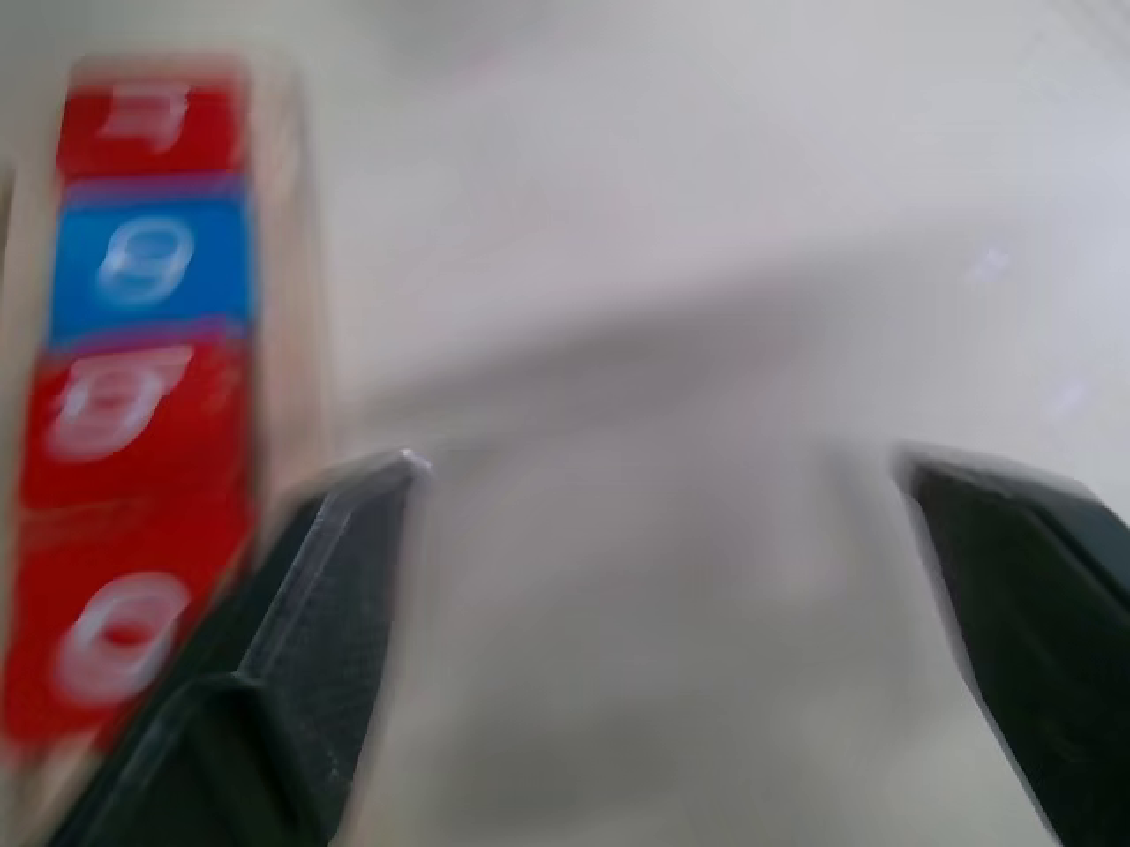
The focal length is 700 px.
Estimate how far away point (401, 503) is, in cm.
9.4
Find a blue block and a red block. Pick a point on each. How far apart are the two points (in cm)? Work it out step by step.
Blue block: at (143, 260), depth ≈ 12.2 cm
Red block: at (128, 422), depth ≈ 10.9 cm
Gap in the image plane ≈ 2.9 cm
Depth gap = 12.2 - 10.9 = 1.3 cm
Total distance = √(gap in the image plane² + depth gap²) = √(2.9² + 1.3²) = 3.2 cm
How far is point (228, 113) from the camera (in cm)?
13.9
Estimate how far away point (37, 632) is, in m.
0.10
